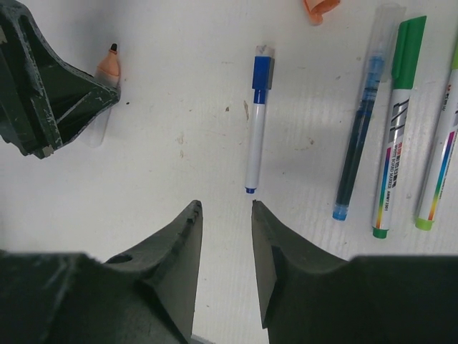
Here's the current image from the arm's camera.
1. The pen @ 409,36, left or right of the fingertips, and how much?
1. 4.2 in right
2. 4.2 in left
1
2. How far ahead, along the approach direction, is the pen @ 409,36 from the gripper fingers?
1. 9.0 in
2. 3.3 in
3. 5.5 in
2
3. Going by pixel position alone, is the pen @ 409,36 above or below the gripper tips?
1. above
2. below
1
